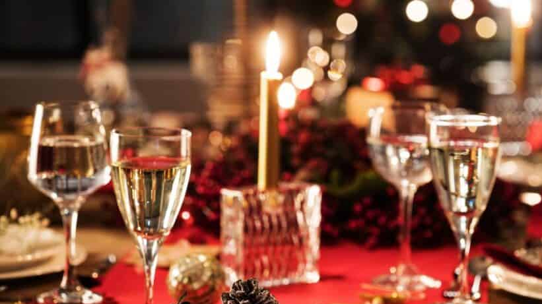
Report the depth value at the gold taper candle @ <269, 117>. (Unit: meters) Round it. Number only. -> 1.7
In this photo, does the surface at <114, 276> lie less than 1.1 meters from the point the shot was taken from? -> No
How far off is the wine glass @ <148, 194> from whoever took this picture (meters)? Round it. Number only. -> 1.4
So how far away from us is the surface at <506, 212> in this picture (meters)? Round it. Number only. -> 2.1
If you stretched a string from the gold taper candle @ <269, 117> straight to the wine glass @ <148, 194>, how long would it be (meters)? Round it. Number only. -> 0.3
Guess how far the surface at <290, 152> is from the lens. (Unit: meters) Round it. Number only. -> 2.1
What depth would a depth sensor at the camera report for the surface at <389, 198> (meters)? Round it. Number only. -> 2.0
